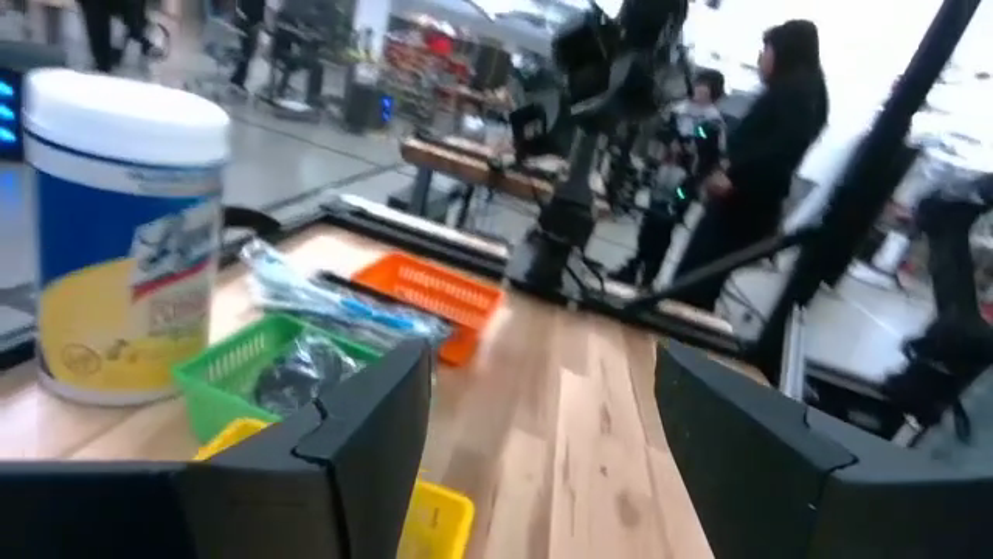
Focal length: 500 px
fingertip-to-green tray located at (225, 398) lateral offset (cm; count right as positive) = -18.6
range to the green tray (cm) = 32.0
